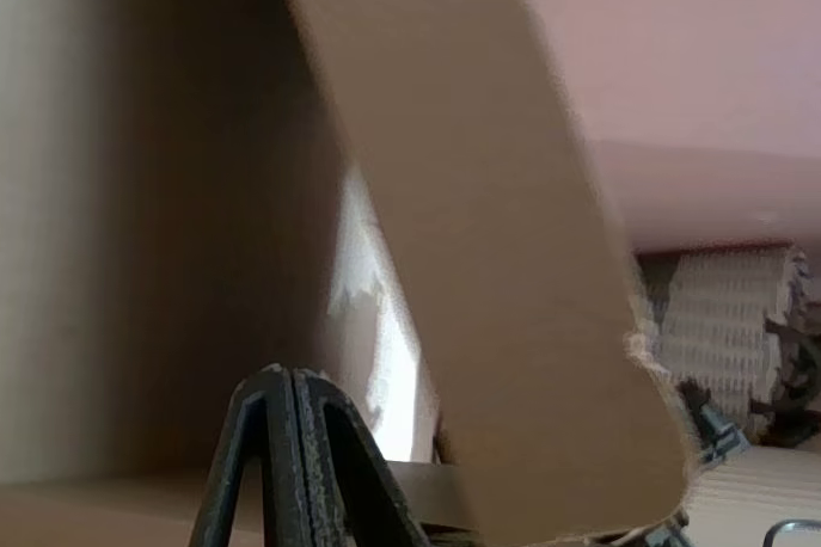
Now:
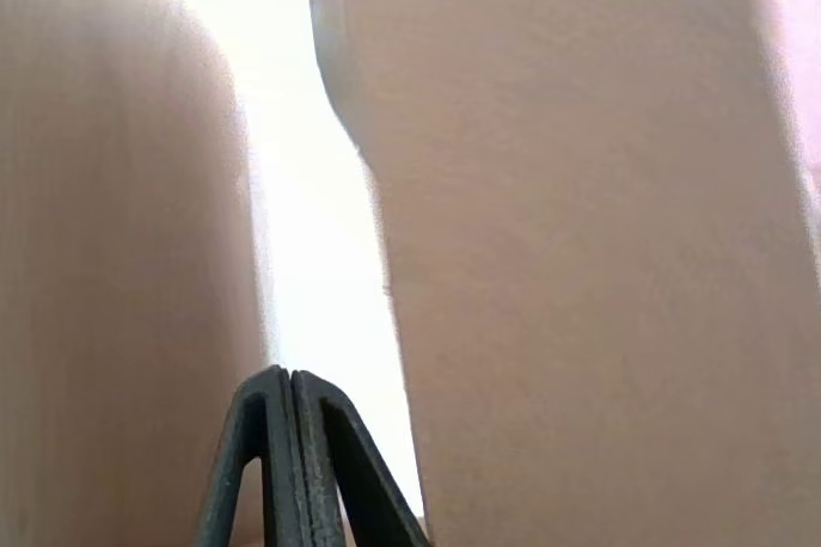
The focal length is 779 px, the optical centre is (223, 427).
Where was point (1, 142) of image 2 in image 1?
out of view
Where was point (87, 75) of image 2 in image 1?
out of view
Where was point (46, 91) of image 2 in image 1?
out of view
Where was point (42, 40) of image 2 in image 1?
out of view
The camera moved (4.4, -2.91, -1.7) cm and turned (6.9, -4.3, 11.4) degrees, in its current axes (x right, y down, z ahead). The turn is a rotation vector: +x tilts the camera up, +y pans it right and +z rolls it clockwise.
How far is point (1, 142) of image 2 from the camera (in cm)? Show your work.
In image 1: out of view, so can't triangulate
Estimated depth ≈ 24.1 cm
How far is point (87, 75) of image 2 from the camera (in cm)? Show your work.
In image 1: out of view, so can't triangulate
Estimated depth ≈ 28.6 cm
